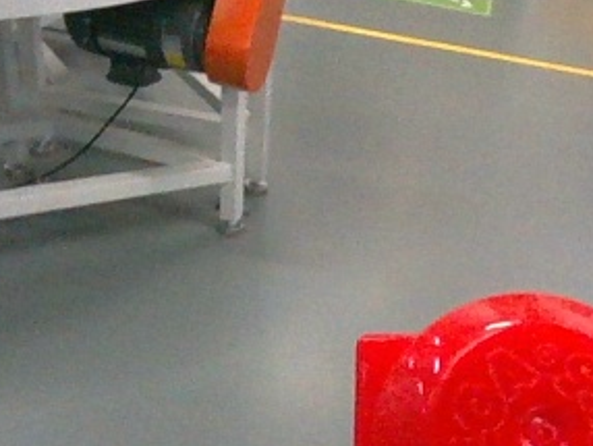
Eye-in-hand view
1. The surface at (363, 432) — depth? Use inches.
3.1 in, roughly.
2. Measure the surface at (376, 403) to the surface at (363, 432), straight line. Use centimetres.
approx 0.3 cm
